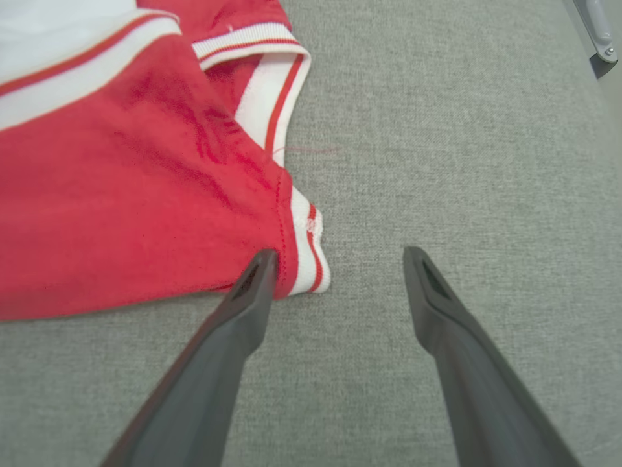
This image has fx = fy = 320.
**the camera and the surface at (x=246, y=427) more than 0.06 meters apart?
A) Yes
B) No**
A) Yes

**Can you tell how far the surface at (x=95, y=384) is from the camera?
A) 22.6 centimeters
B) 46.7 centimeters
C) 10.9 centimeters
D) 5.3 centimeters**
C) 10.9 centimeters

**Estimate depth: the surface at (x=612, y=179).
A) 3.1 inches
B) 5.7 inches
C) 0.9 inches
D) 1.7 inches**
B) 5.7 inches

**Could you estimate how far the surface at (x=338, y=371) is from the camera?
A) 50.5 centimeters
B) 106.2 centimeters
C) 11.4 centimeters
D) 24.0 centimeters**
C) 11.4 centimeters

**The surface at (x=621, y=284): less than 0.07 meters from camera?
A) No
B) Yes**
A) No

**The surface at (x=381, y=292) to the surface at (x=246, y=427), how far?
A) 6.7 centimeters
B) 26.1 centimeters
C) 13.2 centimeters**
A) 6.7 centimeters

